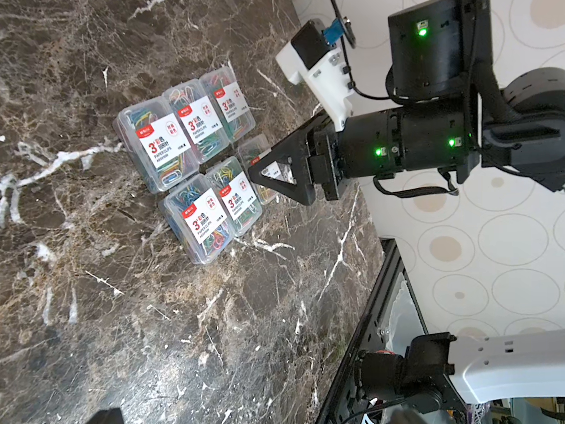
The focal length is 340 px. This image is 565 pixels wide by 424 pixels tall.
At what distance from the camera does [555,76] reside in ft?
0.903

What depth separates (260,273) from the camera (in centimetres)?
39.5

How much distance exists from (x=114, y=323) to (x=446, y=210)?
638 mm

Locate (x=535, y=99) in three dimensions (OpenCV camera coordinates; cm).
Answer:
(17.8, -7.4, 26.1)

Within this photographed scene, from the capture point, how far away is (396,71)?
0.292 m

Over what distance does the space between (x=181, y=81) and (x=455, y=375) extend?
449 millimetres

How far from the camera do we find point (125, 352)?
0.251m

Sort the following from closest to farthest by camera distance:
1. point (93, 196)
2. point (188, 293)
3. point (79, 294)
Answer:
point (79, 294) → point (93, 196) → point (188, 293)

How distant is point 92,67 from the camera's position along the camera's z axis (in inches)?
10.98

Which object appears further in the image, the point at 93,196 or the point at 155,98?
the point at 155,98

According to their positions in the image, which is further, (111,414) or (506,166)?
(506,166)

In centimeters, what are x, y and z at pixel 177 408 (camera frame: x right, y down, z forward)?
(-9.3, 16.1, 27.7)

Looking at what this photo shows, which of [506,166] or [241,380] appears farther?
[241,380]

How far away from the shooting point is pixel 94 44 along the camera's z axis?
28.4cm

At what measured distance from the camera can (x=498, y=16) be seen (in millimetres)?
540

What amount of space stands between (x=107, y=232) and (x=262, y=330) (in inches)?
8.03

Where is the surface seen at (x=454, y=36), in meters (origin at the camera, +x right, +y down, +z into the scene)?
(0.123, -0.117, 0.263)

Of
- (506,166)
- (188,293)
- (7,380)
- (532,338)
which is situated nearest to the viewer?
(7,380)

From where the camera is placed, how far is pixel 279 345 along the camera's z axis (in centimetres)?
39.9

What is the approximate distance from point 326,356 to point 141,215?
325mm

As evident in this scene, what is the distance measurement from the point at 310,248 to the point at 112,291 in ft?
0.970

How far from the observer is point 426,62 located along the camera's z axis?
0.273 meters

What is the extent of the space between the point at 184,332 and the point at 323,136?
0.210m
